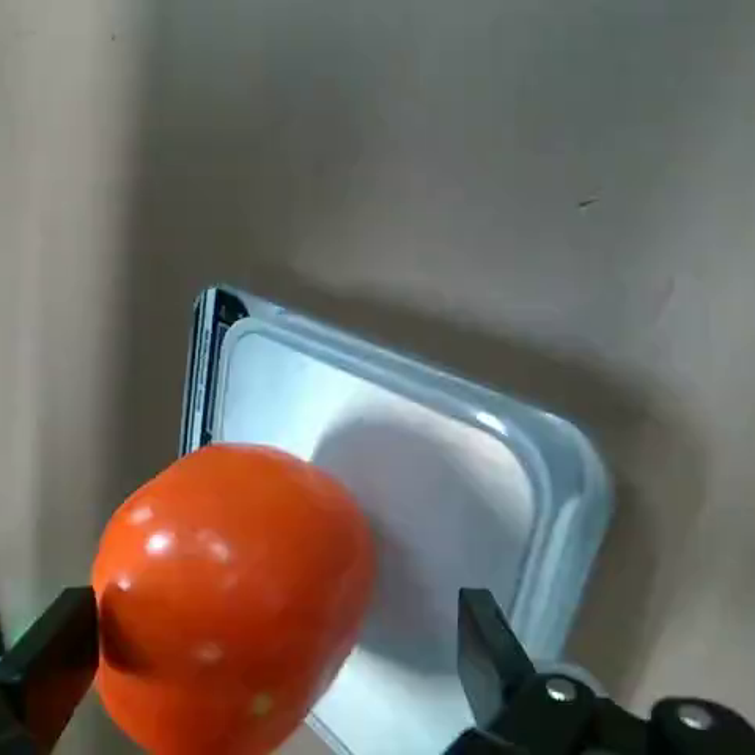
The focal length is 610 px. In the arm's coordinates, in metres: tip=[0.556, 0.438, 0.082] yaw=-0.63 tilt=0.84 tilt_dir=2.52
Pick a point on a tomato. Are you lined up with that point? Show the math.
Tomato: at (236, 596)
Where the gripper would land if lowered vertically: (281, 593)
Error right in the picture ≈ 0.005 m (measured in the arm's xy plane; from this camera angle, the point appears left of the landing spot)
Error up in the picture ≈ 0.007 m
Picture right, in the arm's axes = (cos(yaw), sin(yaw)) = (cos(-0.63), sin(-0.63)) = (0.808, -0.589)
Picture up, in the arm's axes = (-sin(yaw), cos(yaw)) = (0.589, 0.808)
Move = error right × picture right + error up × picture up = 0.005 × (0.808, -0.589) + 0.007 × (0.589, 0.808) = (0.008, 0.003) m
New position = tip + move = (0.556, 0.438) + (0.008, 0.003) = (0.564, 0.441) m
Distance to move = √(0.008² + 0.003²) = 0.009 m
Lined up (within 0.02 m)? 0.009 < 0.02, so yes
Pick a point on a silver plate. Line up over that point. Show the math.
Silver plate: at (416, 504)
Where the gripper would land if lowered vertically: (281, 593)
Error right in the picture ≈ 0.005 m
Error up in the picture ≈ 0.015 m
Picture right, in the arm's axes = (cos(yaw), sin(yaw)) = (cos(-0.63), sin(-0.63)) = (0.808, -0.589)
Picture up, in the arm's axes = (-sin(yaw), cos(yaw)) = (0.589, 0.808)
Move = error right × picture right + error up × picture up = 0.005 × (0.808, -0.589) + 0.015 × (0.589, 0.808) = (0.013, 0.009) m
New position = tip + move = (0.556, 0.438) + (0.013, 0.009) = (0.569, 0.447) m
Distance to move = √(0.013² + 0.009²) = 0.016 m
Lined up before the move (within 0.02 m)? 0.016 < 0.02, so yes
